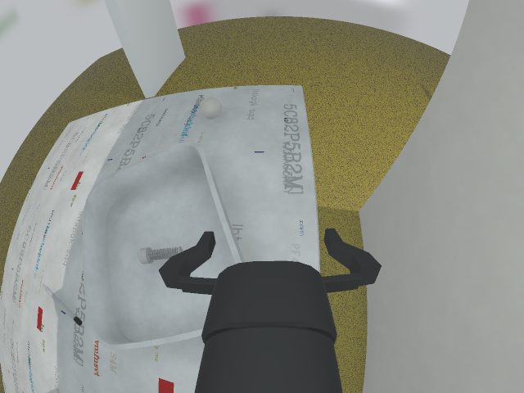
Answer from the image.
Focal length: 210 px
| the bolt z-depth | 0.200m |
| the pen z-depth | 0.167m |
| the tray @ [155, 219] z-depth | 0.236m |
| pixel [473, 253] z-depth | 0.223m |
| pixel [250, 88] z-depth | 0.372m |
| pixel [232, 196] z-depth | 0.250m |
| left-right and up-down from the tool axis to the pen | left 0.294m, then down 0.109m |
